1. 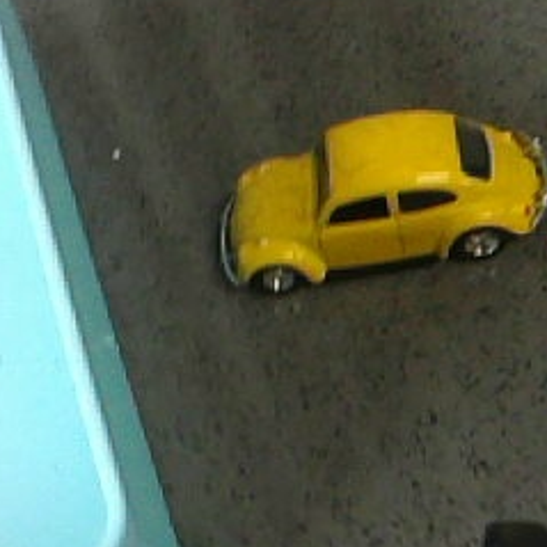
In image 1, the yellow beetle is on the right.
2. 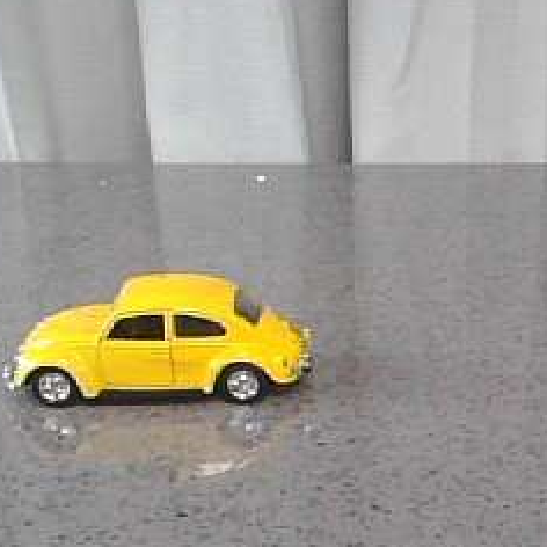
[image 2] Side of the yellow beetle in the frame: left.
